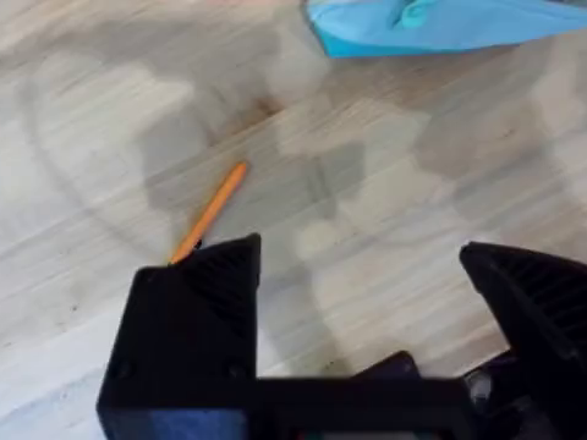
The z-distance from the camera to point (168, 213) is 38.2 cm.
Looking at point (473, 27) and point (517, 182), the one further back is point (517, 182).
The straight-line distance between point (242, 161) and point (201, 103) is 6.0 cm.
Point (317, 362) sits 46.0 cm from the camera.
